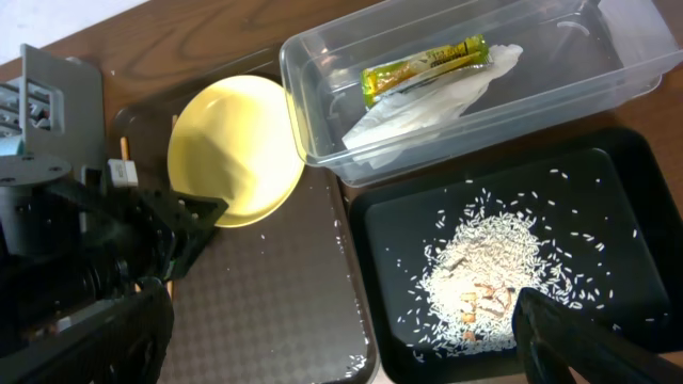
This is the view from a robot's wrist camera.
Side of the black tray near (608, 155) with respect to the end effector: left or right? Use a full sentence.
The black tray near (608, 155) lies to the gripper's right.
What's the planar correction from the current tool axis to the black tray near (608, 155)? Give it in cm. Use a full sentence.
To line the gripper up with the black tray near (608, 155) in its own frame, it should move 25.9 cm right and 3.5 cm down.
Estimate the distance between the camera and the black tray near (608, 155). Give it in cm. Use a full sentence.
From where the picture was taken, the black tray near (608, 155) is about 33.1 cm away.
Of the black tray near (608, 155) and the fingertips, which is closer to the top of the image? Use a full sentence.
The black tray near (608, 155) is closer to the top edge than the fingertips.
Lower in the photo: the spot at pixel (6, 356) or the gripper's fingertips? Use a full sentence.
The spot at pixel (6, 356) is lower in the photo.
